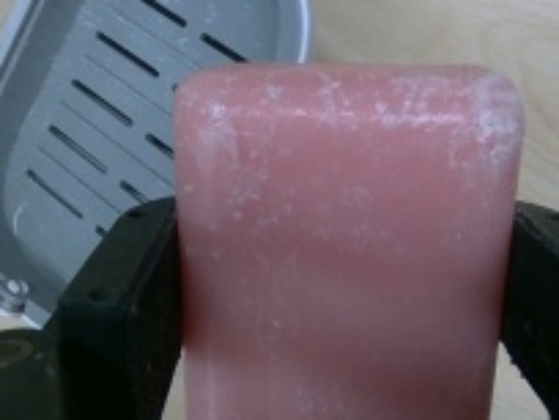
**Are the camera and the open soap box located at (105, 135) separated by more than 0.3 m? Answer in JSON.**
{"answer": false}

